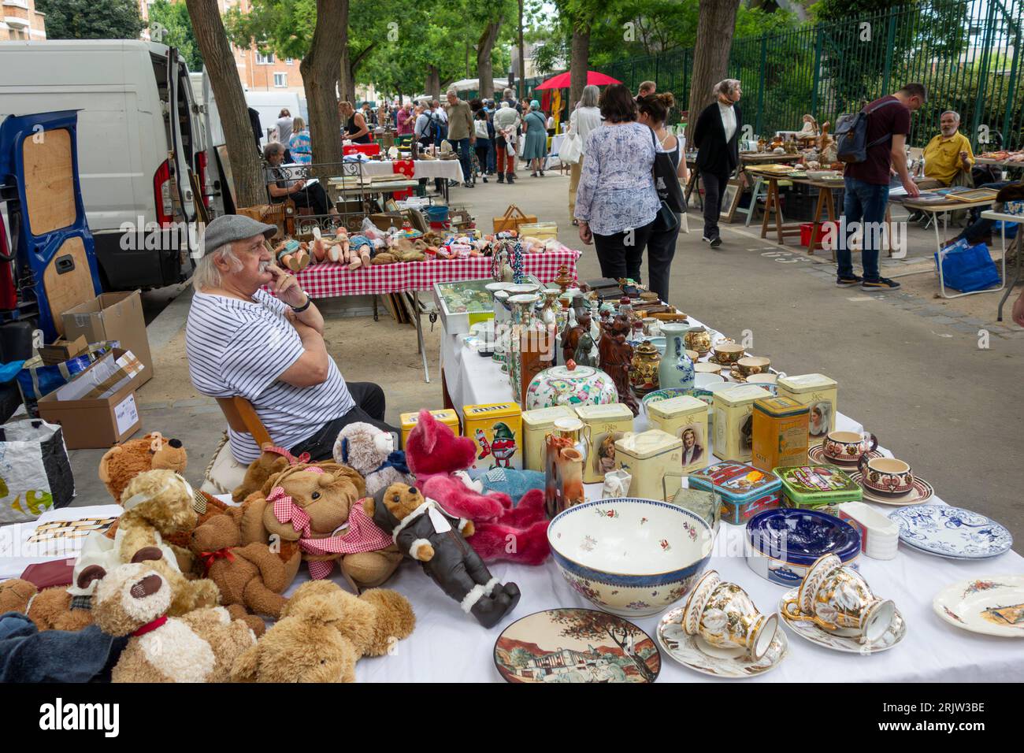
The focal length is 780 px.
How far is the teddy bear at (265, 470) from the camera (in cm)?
205.3
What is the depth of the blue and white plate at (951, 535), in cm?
190.8
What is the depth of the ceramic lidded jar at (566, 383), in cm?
238.5
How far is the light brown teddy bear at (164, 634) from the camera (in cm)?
137.2
